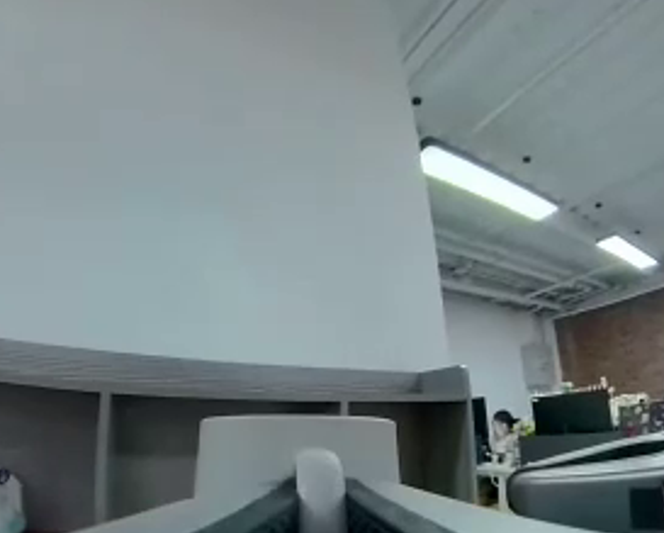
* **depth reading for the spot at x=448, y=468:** 59.0 cm
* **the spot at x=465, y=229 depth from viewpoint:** 327.0 cm
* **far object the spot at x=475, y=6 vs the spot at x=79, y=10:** the spot at x=475, y=6
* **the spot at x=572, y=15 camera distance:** 144.6 cm
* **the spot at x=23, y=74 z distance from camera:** 56.2 cm
